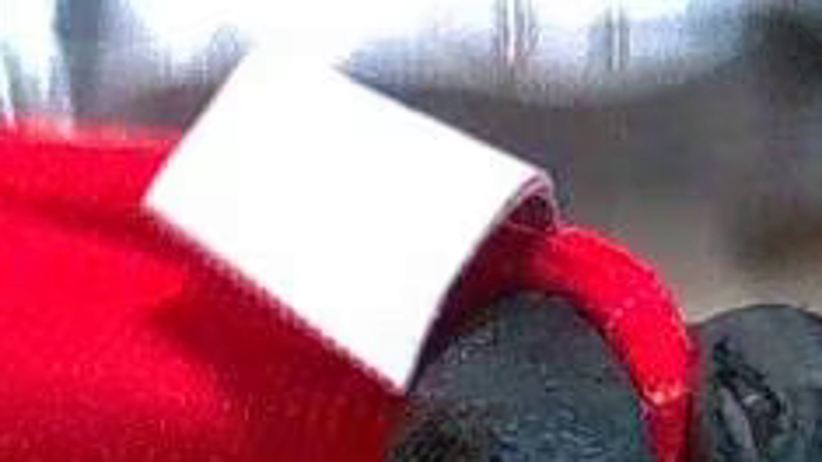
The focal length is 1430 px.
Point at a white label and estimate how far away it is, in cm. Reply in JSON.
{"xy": [344, 201], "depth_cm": 9.3}
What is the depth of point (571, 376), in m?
0.078
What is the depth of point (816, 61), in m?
0.167
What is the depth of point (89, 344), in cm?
10.5
